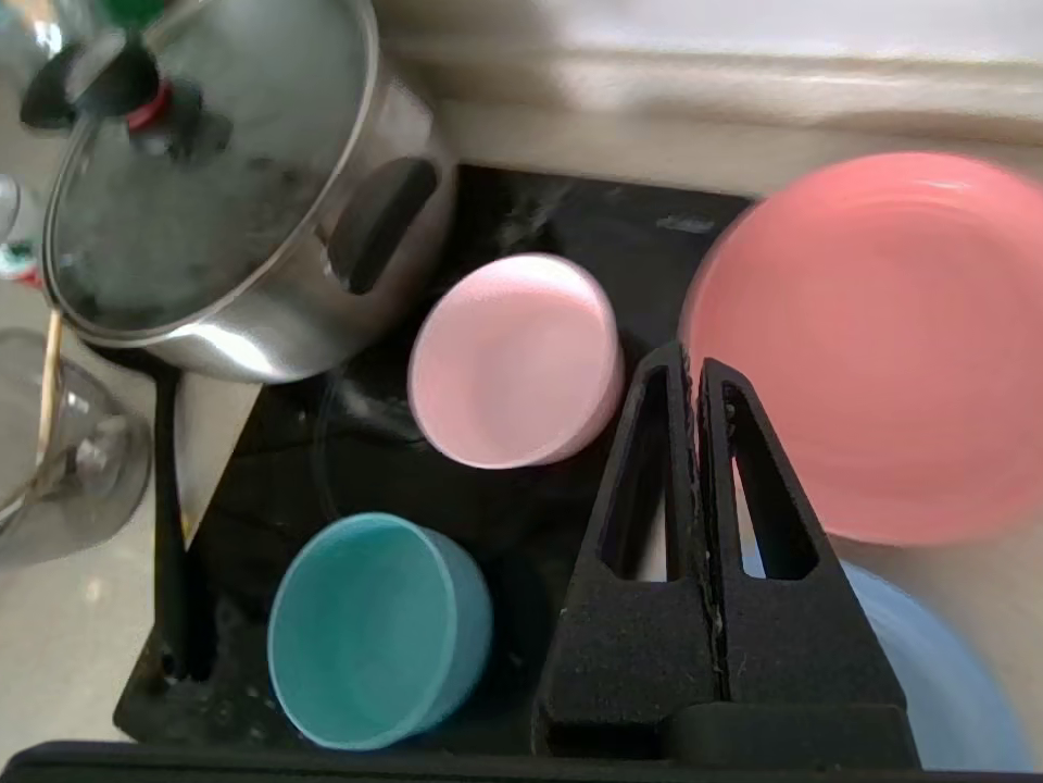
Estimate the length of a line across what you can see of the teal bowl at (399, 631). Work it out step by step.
Real span ≈ 12.1 cm
Edges: (268, 631), (491, 631)
Span in the image = 491 − 268 = 223 px
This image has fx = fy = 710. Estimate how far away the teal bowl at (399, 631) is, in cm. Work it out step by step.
Depth = focal length × real span ÷ span in the image = 710 × 12.1 ÷ 223 = 38.5 cm
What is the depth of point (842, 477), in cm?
34.7
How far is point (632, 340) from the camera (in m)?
0.415
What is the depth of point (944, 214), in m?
0.381
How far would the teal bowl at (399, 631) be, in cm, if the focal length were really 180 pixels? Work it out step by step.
Depth = focal length × real span ÷ span in the image = 180 × 12.1 ÷ 223 = 9.8 cm
